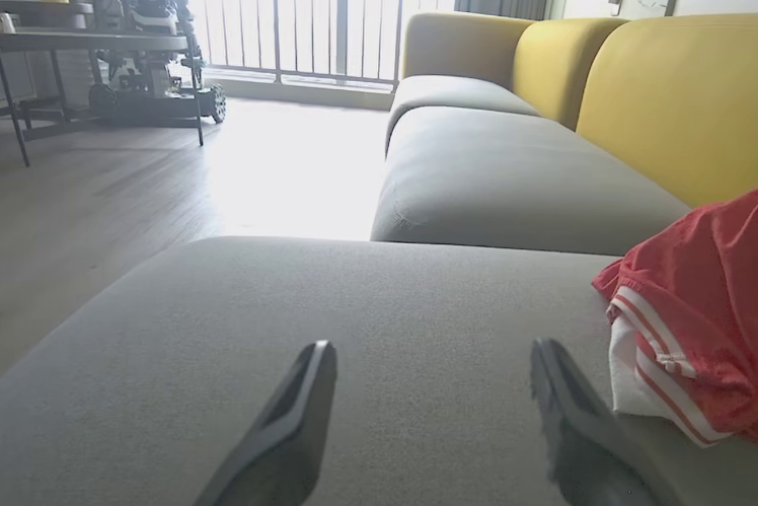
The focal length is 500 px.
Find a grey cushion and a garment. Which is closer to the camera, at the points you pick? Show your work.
Grey cushion: pixel (499, 183), depth ≈ 83.1 cm
Garment: pixel (719, 292), depth ≈ 29.5 cm
Depths: 29.5 < 83.1
Answer: garment
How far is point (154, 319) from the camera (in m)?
0.378
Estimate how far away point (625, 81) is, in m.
1.328
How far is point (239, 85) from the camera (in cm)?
371.5
